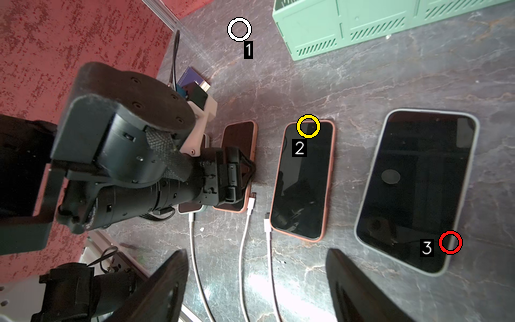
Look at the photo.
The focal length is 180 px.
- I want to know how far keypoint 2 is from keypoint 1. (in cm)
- I get 33.9 cm.
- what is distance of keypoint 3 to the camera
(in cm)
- 16.1 cm from the camera.
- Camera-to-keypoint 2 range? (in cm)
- Approximately 26.5 cm.
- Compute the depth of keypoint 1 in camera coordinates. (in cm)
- 45.2 cm or so.
